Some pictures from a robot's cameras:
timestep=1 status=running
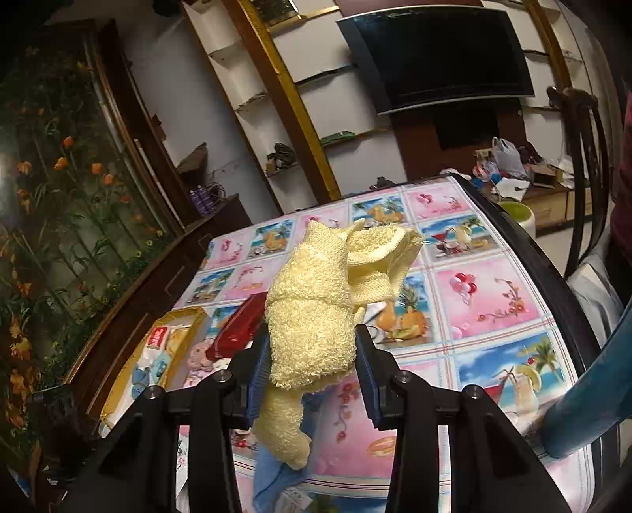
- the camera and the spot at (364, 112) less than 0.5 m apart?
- no
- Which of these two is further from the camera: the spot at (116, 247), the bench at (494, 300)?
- the spot at (116, 247)
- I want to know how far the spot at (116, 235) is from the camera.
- 1.028 m
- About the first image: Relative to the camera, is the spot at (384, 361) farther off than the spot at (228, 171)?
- no
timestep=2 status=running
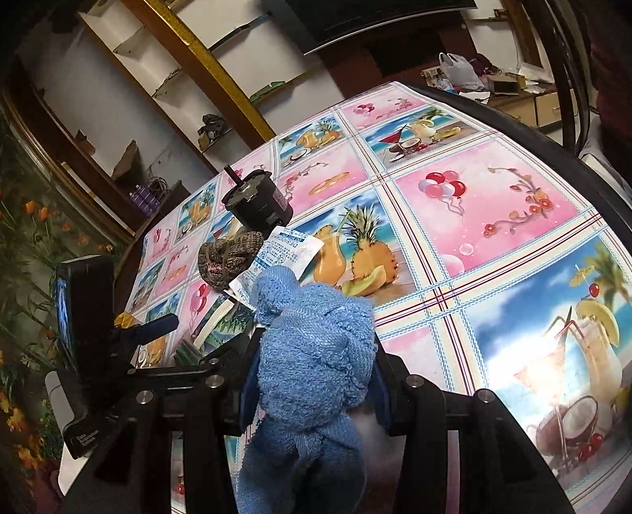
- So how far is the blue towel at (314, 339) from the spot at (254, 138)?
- 1.488 m
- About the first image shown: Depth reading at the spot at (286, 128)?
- 1.345 m
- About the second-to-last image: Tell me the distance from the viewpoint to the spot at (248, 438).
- 0.224 m
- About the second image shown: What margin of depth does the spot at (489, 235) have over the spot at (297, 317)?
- 0.030 m
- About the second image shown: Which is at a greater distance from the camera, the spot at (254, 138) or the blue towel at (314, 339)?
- the spot at (254, 138)
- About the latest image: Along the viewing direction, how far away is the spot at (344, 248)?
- 0.200 m
